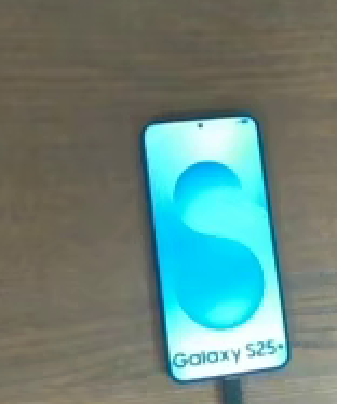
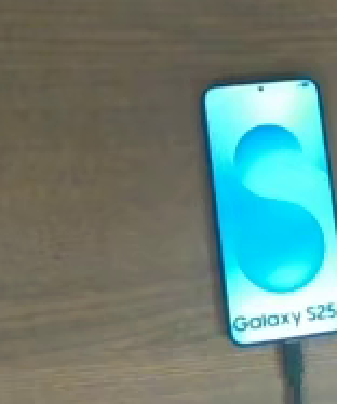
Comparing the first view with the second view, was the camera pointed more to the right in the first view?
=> Yes
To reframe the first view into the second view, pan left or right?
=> Left
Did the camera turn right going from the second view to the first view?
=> Yes
